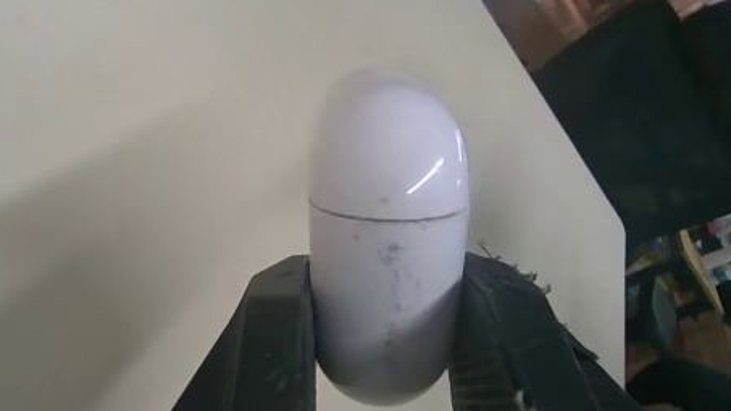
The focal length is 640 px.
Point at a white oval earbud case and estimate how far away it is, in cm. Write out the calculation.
Pixel: (388, 236)
Opposite edges: (310, 242), (467, 242)
Apparent size = 467 - 310 = 157 px
True size ≈ 2.0 cm
Depth = focal length × true size / apparent size = 640 × 2.0 / 157 = 8.2 cm
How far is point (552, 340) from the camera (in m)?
0.070
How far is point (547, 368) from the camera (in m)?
0.066
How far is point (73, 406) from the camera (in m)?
0.131
